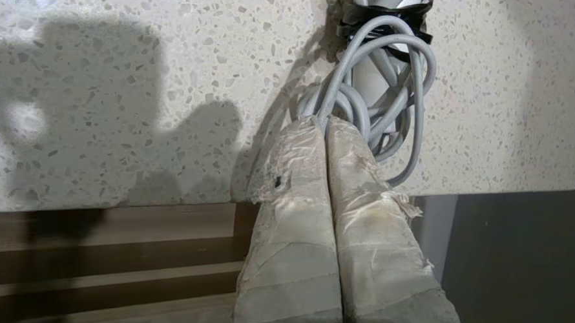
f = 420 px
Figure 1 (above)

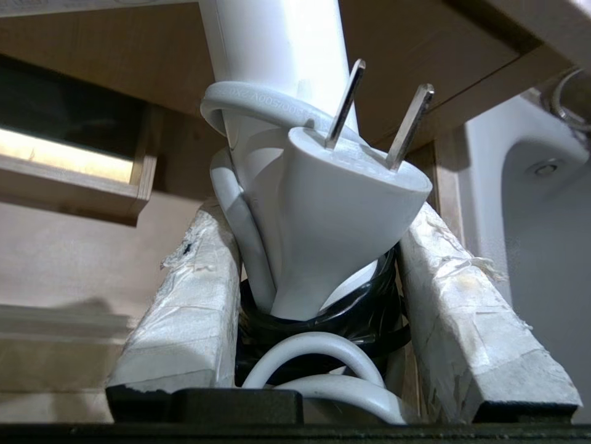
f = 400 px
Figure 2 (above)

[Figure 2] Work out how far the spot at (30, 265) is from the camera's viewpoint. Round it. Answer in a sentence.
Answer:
In camera coordinates, the spot at (30, 265) has a depth of 56 cm.
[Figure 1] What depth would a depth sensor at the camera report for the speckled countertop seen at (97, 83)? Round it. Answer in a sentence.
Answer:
The z-distance from the camera to the speckled countertop seen at (97, 83) is 20 cm.
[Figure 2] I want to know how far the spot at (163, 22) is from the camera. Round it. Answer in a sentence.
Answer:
In camera coordinates, the spot at (163, 22) has a depth of 38 cm.
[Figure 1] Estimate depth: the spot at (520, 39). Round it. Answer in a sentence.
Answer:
The spot at (520, 39) has a depth from the camera of 30 cm.
